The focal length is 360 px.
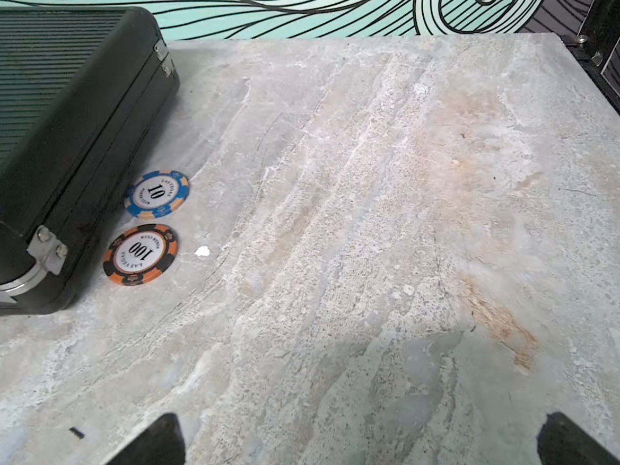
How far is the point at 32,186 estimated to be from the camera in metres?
0.187

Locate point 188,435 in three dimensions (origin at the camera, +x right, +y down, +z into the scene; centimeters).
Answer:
(-5.2, 8.3, 16.4)

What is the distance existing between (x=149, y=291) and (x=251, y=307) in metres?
0.057

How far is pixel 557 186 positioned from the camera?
0.241m

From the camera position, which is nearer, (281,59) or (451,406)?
(451,406)

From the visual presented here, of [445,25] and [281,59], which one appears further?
[445,25]

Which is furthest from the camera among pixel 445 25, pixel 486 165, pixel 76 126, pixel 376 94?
pixel 445 25

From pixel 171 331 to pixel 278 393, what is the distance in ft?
0.209

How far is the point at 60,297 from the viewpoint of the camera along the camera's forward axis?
0.657 ft

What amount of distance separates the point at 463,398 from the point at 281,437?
8.6 centimetres

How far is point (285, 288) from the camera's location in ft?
0.671

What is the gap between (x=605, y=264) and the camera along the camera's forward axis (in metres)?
0.199

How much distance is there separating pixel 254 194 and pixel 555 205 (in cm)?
20.8

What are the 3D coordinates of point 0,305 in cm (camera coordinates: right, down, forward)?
(-14.6, 3.3, 19.0)

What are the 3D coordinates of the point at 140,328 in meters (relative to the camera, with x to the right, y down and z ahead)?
(-0.085, 0.046, 0.195)

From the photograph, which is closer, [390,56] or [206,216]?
[206,216]

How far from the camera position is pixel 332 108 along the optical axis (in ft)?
1.018

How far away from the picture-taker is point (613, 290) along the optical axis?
7.41 inches

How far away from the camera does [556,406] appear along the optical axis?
0.156m

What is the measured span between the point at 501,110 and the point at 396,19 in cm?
17.8

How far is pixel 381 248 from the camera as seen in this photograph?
21.7 cm

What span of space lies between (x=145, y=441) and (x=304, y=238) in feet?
0.481

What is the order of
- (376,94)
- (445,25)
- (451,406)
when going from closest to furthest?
(451,406) < (376,94) < (445,25)
